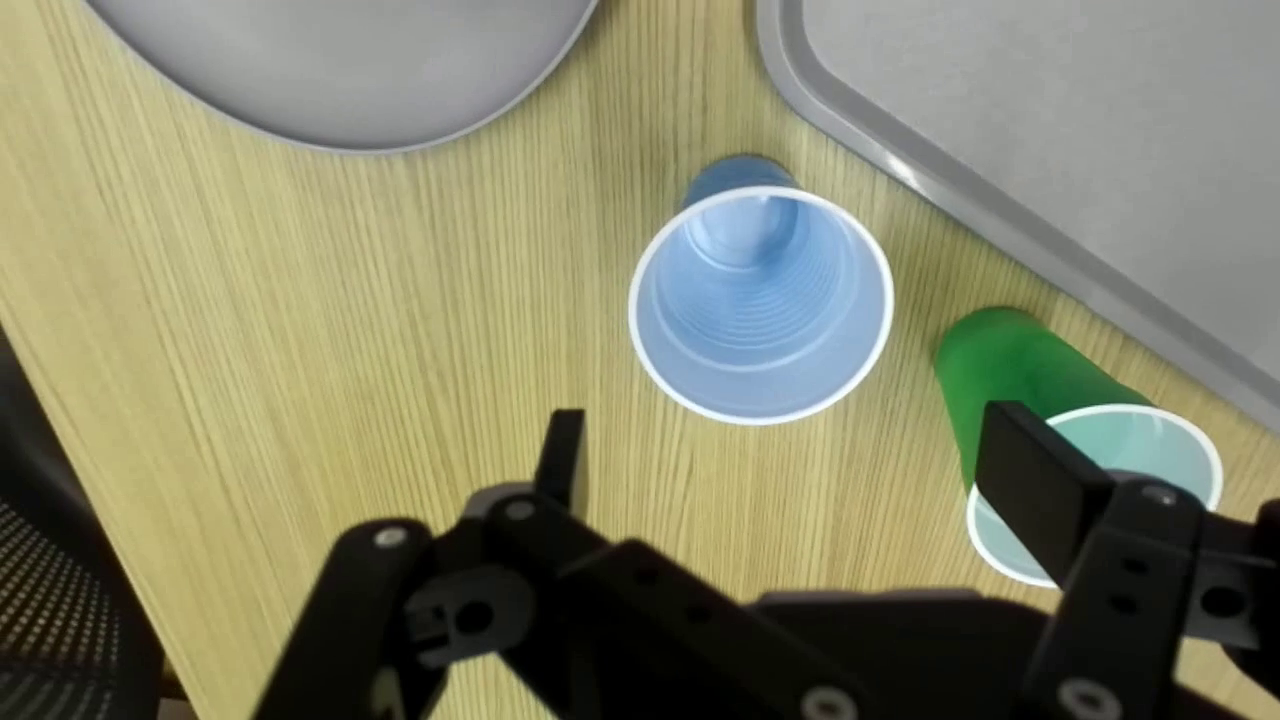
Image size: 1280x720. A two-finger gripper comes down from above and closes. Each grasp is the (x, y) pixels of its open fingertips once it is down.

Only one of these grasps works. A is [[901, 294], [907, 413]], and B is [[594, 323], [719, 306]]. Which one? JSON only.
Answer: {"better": "B", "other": "finger_hits_object"}

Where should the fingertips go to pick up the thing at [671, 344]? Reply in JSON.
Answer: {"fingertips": [[753, 208], [758, 125]]}

